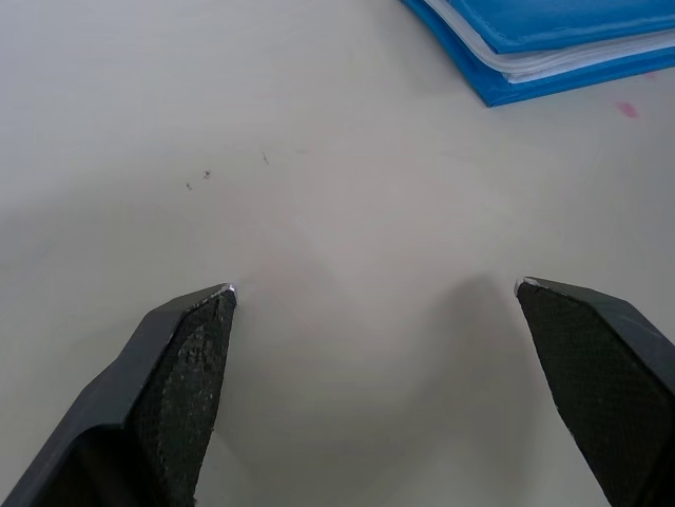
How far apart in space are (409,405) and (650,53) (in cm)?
17.1

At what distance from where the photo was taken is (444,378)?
99 mm

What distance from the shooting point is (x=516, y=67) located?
0.143 meters

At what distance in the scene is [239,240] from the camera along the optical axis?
0.115 metres

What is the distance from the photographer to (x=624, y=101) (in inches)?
6.47

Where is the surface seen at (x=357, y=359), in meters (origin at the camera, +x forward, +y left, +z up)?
(0.100, -0.004, -0.026)

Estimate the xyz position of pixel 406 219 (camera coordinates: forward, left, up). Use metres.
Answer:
(0.123, -0.020, 0.010)

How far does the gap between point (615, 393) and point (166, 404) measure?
0.070m

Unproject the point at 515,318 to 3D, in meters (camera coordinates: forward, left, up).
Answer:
(0.108, -0.046, -0.017)

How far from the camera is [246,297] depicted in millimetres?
106

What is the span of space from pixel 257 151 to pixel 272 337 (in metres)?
0.062

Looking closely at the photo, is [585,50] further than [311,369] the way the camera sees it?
Yes

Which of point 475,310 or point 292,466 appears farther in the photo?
point 475,310

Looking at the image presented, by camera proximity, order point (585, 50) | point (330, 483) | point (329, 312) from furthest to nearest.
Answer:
point (585, 50) → point (329, 312) → point (330, 483)

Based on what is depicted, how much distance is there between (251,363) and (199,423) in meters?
0.024

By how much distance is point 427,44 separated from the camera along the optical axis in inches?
6.80

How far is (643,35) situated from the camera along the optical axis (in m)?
0.161

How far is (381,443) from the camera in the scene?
91 millimetres

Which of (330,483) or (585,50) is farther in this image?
(585,50)

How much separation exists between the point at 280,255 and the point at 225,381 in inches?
1.41

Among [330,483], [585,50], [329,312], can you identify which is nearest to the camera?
[330,483]

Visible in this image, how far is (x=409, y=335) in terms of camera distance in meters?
0.104
